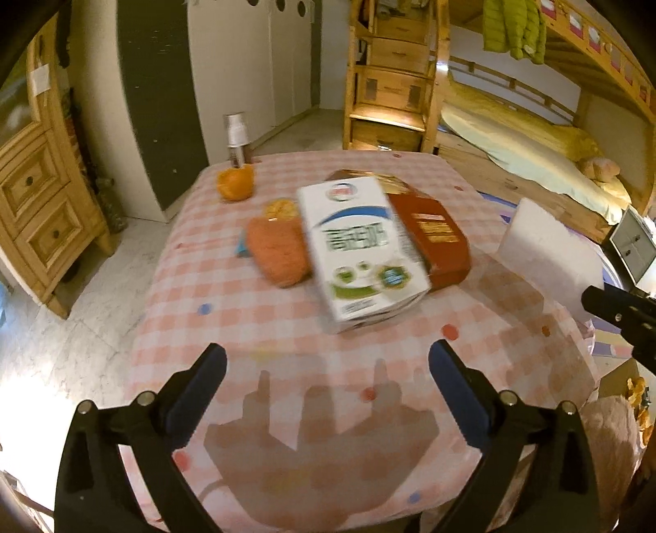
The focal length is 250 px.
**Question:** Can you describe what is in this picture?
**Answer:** Black gripper jaws reach toward a checked tablecloth holding a white carton, a red-brown package and a few other items, in a bedroom with wooden furniture.

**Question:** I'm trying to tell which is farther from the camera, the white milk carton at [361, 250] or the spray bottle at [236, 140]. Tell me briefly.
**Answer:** The more distant is the spray bottle.

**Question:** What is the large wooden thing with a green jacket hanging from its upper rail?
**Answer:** It is a bunk bed.

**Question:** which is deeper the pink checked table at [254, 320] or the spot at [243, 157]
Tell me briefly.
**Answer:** The spot at [243, 157], I'd say.

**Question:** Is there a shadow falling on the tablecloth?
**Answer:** Yes, there is.

